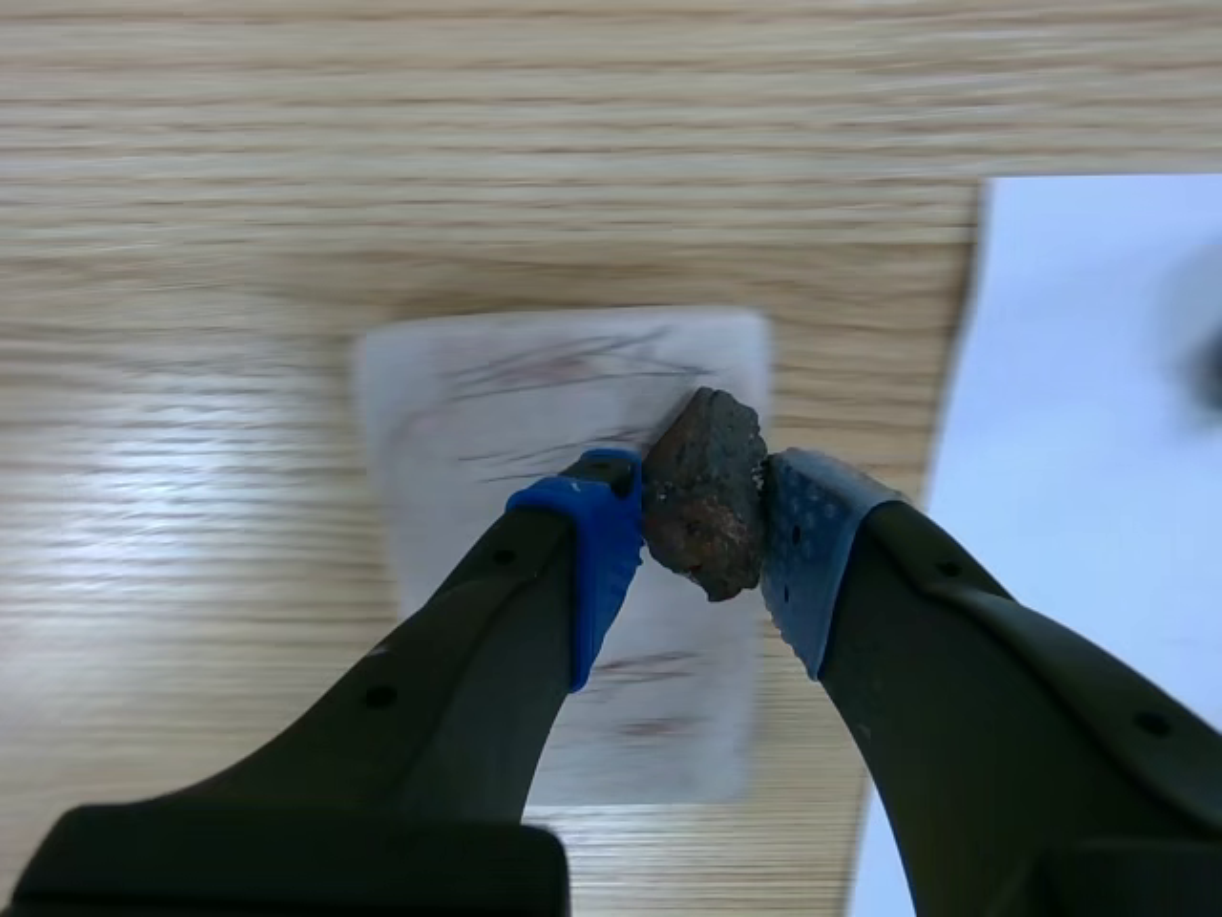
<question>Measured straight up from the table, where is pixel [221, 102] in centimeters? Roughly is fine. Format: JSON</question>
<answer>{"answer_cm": 0}</answer>
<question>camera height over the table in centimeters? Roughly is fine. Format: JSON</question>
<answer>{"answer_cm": 12}</answer>
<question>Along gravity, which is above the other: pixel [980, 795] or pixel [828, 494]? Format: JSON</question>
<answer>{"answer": "pixel [980, 795]"}</answer>
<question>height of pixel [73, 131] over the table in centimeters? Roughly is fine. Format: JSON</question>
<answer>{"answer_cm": 0}</answer>
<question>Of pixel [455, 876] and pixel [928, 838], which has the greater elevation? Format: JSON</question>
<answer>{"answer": "pixel [455, 876]"}</answer>
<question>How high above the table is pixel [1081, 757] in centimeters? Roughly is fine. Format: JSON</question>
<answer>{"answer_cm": 7}</answer>
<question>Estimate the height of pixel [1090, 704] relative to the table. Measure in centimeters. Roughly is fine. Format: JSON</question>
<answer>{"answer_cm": 6}</answer>
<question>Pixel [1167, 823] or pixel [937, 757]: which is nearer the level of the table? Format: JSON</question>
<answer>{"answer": "pixel [937, 757]"}</answer>
